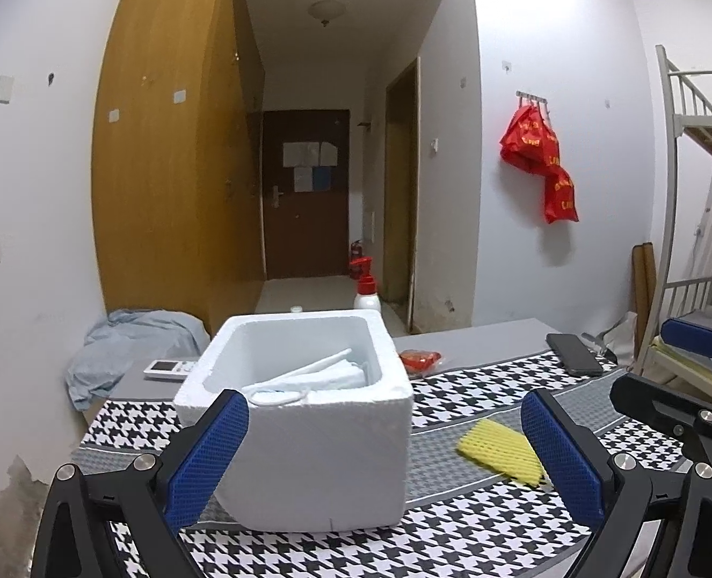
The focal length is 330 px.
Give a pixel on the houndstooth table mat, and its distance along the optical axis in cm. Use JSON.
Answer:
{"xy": [435, 554], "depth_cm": 22.0}

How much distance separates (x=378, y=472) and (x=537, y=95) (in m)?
1.783

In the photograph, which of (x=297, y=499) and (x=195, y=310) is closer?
(x=297, y=499)

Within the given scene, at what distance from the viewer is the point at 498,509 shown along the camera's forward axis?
0.847 ft

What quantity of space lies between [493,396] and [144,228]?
1497 millimetres

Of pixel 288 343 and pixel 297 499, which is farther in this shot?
pixel 288 343

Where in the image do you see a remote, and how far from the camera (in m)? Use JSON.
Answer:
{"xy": [167, 367], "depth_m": 0.517}

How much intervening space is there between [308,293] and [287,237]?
84.2 centimetres

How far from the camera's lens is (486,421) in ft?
1.240

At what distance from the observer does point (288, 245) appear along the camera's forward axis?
12.788 feet

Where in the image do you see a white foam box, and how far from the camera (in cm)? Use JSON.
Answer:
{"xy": [299, 437], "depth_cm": 21.2}

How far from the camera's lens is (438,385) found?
0.496 m

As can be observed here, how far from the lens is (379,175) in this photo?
3030mm

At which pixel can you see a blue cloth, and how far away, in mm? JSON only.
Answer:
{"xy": [128, 345], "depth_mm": 1105}

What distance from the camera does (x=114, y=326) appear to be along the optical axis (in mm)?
1248

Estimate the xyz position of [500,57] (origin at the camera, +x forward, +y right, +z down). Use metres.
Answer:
(1.203, 0.673, -1.137)

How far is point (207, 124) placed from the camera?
52.68 inches

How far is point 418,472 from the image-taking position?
326 millimetres

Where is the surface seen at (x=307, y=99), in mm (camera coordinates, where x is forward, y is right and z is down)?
(3442, -609, -2242)

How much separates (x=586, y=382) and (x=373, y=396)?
0.463 metres

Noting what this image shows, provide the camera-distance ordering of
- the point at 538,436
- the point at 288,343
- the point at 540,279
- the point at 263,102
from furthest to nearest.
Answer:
the point at 263,102, the point at 540,279, the point at 288,343, the point at 538,436
